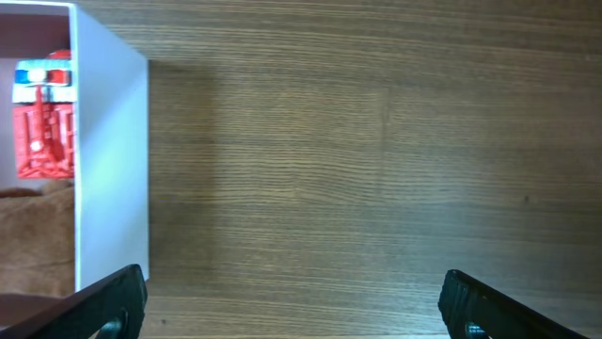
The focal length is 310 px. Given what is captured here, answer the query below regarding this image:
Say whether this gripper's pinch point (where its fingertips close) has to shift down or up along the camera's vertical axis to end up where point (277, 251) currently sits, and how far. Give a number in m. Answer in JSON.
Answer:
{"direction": "down", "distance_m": 0.038}

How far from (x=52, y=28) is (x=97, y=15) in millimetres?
74

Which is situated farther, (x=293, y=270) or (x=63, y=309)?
(x=293, y=270)

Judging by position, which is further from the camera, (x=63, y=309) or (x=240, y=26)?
(x=240, y=26)

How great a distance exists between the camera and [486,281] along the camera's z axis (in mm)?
274

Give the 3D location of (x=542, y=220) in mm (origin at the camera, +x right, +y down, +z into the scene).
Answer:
(222, 48, 275)

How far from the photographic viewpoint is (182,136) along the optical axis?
0.859 feet

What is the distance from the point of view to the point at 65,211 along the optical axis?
0.259 m

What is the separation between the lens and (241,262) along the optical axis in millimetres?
266

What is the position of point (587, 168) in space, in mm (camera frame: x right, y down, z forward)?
(264, 0, 276)

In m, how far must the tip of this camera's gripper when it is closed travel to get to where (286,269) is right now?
0.181

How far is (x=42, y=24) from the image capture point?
191mm

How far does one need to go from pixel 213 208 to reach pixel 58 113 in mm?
128

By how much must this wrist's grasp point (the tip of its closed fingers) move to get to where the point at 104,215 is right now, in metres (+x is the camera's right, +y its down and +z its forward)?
(-0.127, -0.004, 0.104)

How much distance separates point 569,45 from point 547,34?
2.2 cm

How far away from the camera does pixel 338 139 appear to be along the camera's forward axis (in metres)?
0.267

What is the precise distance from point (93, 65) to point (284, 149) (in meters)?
0.147

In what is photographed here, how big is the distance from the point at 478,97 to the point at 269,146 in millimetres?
191

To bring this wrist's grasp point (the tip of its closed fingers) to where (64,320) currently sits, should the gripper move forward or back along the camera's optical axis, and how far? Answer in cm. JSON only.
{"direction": "back", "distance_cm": 3.2}

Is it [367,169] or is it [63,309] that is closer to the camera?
[63,309]

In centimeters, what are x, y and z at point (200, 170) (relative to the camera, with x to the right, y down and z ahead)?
(-8.4, 0.2, 26.3)

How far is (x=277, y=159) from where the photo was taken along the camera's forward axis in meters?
0.265

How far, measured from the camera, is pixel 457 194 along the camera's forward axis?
272 millimetres

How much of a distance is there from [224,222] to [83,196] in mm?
112

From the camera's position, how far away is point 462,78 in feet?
0.886
